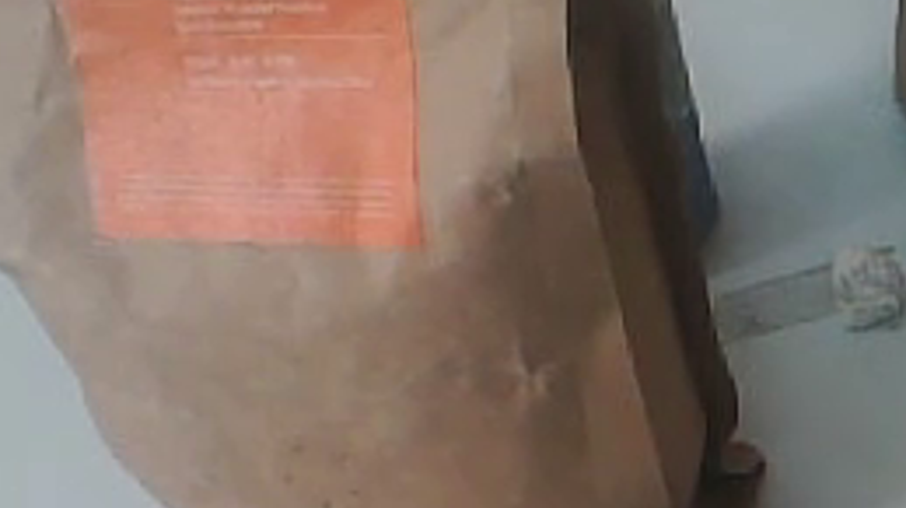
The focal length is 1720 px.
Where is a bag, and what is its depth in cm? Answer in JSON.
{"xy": [320, 169], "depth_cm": 27.2}
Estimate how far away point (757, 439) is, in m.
0.376
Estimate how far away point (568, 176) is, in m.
0.265
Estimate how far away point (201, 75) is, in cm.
27.0
